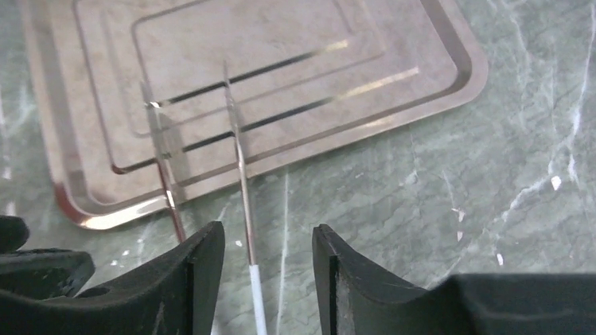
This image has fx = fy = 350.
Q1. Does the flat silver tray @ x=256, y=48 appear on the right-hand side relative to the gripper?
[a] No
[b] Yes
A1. [a] No

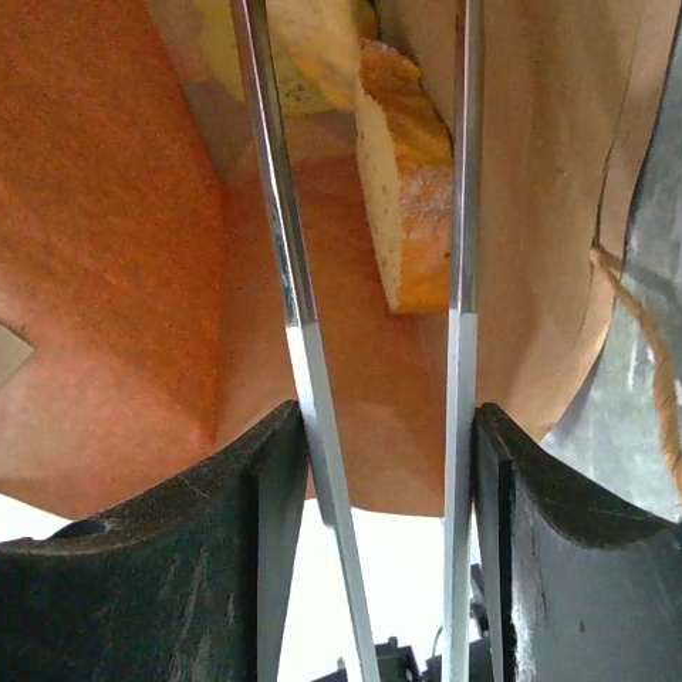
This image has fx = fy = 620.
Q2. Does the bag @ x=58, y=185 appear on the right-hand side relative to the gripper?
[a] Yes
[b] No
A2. [b] No

